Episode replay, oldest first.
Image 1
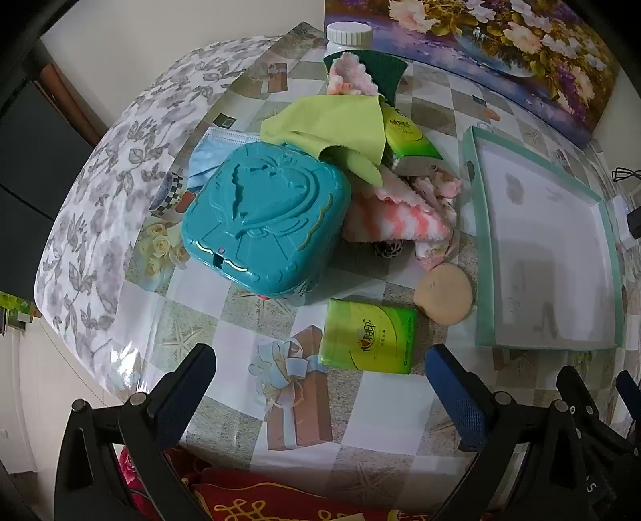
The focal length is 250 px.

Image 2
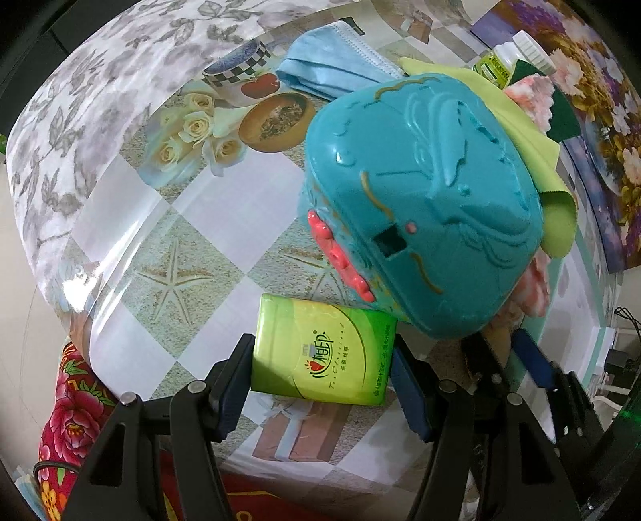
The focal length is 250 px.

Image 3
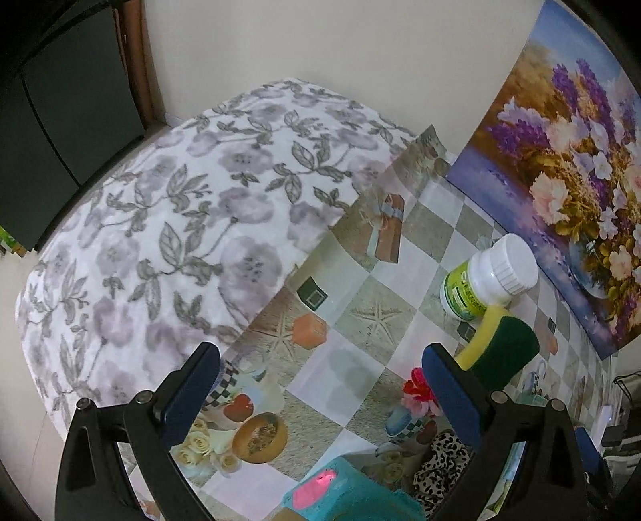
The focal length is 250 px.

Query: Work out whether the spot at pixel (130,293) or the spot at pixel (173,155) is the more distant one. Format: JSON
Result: {"answer": "spot at pixel (173,155)"}
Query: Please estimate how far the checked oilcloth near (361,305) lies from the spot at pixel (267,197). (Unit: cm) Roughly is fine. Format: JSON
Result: {"answer_cm": 16}
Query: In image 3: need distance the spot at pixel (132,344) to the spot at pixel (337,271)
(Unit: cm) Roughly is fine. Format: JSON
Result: {"answer_cm": 21}
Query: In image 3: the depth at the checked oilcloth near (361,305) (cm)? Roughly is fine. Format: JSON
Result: {"answer_cm": 23}
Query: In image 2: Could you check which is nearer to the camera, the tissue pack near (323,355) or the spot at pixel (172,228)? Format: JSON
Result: {"answer": "tissue pack near (323,355)"}
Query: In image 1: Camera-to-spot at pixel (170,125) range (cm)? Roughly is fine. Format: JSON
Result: {"answer_cm": 33}
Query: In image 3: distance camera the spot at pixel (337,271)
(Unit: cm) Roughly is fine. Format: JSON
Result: {"answer_cm": 23}
